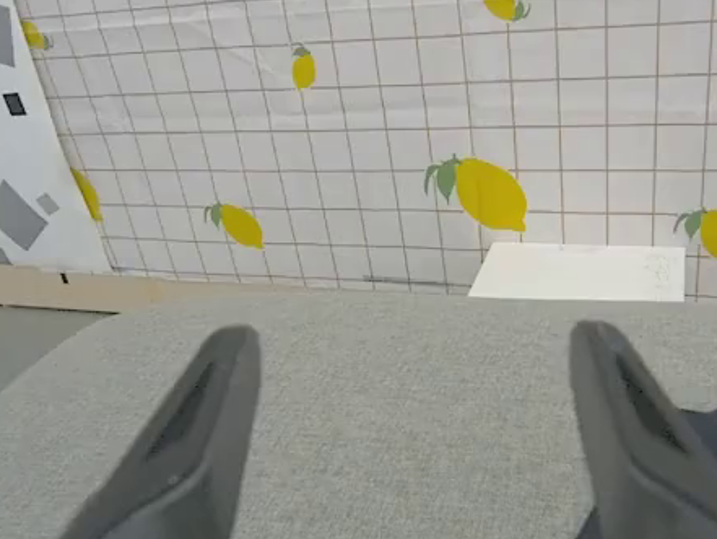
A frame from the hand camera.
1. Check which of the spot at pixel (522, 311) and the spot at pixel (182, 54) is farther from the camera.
The spot at pixel (182, 54).
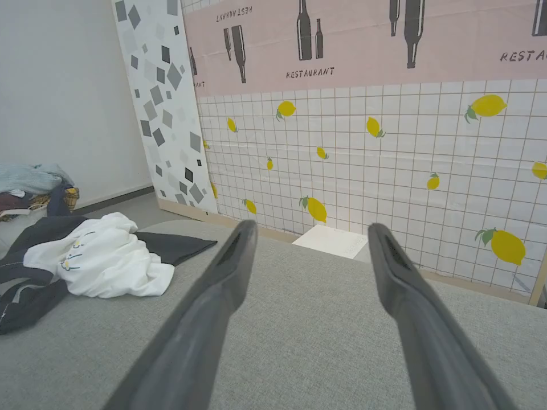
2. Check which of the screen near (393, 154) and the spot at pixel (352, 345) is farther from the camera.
The screen near (393, 154).
